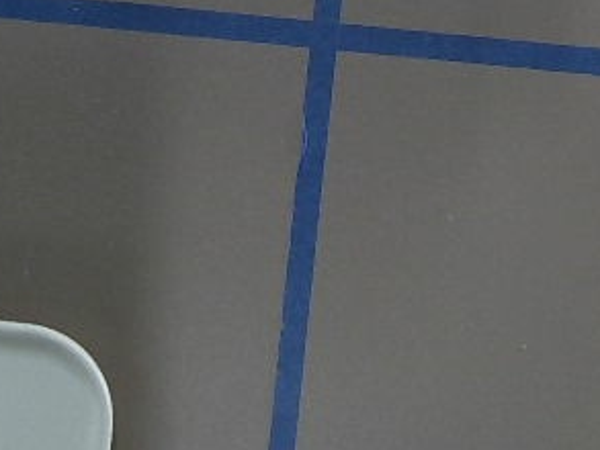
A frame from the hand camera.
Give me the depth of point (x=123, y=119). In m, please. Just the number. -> 0.348
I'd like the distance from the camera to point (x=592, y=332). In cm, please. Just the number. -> 36.2
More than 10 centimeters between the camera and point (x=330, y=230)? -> yes
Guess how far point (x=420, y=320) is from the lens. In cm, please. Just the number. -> 35.9
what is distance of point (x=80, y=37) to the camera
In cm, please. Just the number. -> 34.5
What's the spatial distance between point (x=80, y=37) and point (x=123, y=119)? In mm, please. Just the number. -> 34
